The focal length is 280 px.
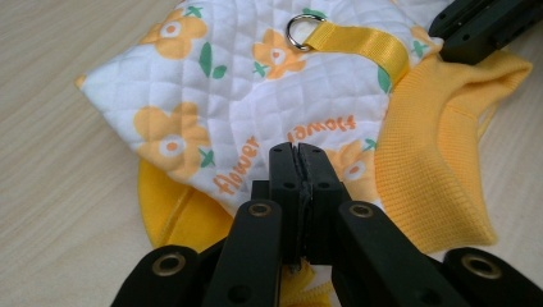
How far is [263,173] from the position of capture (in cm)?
10.0

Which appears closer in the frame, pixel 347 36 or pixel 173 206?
pixel 173 206

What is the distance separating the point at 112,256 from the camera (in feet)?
0.369

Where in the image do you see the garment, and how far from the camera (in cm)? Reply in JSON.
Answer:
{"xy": [243, 82], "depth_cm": 11.7}

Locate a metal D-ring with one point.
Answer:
(301, 31)

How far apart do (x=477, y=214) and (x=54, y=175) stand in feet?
0.558

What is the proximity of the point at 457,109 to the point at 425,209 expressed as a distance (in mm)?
55

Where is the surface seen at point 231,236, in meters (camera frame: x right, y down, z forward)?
(-0.009, 0.018, 0.060)

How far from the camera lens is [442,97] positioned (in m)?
0.114

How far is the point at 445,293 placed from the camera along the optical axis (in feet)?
0.150

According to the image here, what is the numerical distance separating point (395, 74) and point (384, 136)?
37 mm

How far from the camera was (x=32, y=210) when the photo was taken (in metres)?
0.122

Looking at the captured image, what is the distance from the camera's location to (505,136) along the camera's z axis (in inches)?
5.38

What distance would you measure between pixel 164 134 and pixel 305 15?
97mm

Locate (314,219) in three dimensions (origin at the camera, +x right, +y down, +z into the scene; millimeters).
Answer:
(12, 18, 75)

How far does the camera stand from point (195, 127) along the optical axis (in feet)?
0.328

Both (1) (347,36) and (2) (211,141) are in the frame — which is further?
(1) (347,36)

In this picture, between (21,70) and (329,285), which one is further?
(21,70)

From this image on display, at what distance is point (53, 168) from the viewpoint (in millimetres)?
132
